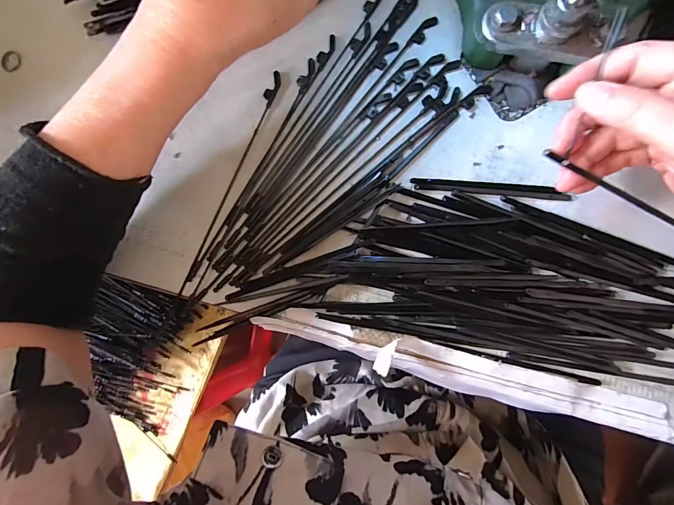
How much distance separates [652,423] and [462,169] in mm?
196

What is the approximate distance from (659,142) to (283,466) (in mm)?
255

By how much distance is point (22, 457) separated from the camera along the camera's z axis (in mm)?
146

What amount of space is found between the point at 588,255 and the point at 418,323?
11.5 cm

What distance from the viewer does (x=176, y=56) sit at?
18.2 cm

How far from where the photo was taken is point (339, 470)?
0.697 feet

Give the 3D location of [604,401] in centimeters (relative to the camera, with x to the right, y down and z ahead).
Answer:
(16.6, 9.3, 25.3)

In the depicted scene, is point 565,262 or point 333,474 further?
point 565,262

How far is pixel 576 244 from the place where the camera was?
0.837ft

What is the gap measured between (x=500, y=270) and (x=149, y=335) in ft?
1.29

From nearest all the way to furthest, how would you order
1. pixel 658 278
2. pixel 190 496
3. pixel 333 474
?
pixel 190 496 → pixel 333 474 → pixel 658 278

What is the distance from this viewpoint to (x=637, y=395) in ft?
0.83

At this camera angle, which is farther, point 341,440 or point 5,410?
point 341,440

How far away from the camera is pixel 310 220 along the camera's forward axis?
0.877 ft

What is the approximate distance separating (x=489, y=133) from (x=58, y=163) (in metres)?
0.26

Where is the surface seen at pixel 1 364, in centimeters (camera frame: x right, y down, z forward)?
(-15.7, 5.2, 16.5)

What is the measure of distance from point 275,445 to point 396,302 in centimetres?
11.7

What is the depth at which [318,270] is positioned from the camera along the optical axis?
0.26m

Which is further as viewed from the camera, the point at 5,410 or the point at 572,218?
the point at 572,218

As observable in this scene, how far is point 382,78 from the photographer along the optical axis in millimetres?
270

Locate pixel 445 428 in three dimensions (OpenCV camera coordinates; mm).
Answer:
(93, 151, 337)

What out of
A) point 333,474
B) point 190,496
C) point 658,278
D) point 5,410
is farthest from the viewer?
point 658,278

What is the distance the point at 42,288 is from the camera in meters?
0.20
